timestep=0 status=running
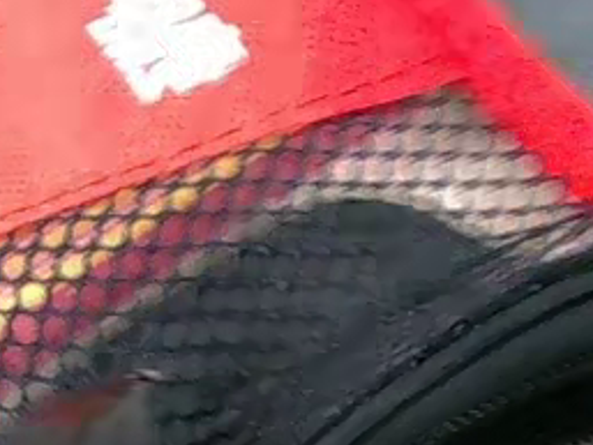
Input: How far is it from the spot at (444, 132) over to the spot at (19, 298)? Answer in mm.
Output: I'd say 64mm.
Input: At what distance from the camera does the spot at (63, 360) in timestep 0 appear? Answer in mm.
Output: About 122mm.
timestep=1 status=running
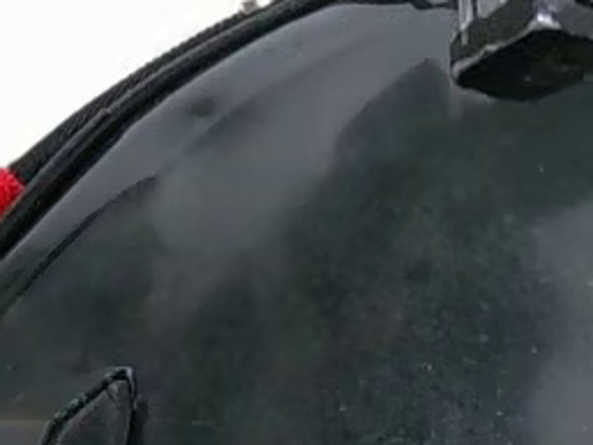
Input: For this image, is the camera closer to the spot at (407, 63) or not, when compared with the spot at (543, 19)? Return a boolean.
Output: false
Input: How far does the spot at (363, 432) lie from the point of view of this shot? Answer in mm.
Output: Somewhere near 101mm.
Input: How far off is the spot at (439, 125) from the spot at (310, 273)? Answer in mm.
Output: I'd say 31mm.
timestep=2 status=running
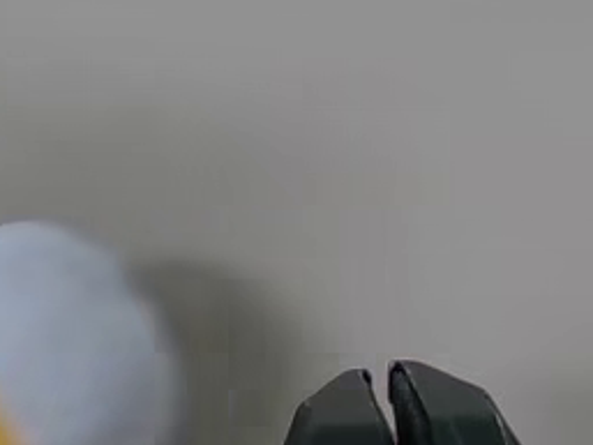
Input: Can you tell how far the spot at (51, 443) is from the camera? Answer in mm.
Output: It's 127mm away.
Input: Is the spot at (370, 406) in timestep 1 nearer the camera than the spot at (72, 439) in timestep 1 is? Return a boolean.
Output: false
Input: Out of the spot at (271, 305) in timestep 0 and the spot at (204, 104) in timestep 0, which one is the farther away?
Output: It's the spot at (204, 104) in timestep 0.
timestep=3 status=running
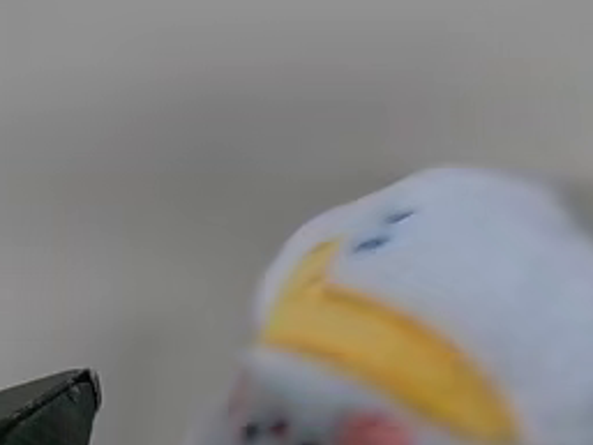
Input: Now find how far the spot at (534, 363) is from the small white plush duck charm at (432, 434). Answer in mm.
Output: Around 15mm.
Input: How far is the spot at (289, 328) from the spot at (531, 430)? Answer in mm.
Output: Around 31mm, point to point.
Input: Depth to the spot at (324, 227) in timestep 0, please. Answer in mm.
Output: Approximately 124mm.
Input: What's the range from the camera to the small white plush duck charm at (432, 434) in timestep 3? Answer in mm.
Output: Close to 98mm.
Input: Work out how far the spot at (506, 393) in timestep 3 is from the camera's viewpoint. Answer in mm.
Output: The camera is 102mm from the spot at (506, 393) in timestep 3.
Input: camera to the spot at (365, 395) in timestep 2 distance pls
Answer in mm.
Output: Looks like 86mm.
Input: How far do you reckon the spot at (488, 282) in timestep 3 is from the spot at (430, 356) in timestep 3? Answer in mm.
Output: Approximately 12mm.
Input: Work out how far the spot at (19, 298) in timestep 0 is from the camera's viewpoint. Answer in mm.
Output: The spot at (19, 298) in timestep 0 sits about 130mm away.
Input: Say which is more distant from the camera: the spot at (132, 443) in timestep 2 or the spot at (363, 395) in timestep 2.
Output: The spot at (132, 443) in timestep 2 is further.
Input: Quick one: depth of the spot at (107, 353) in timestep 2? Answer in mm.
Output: Maybe 136mm.
